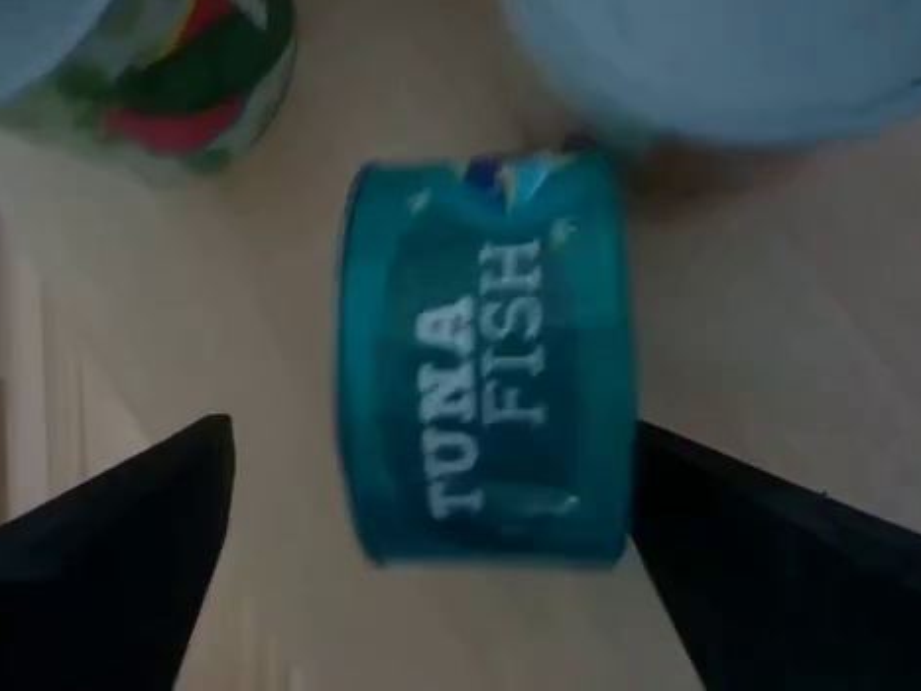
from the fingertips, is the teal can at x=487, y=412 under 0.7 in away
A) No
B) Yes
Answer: A
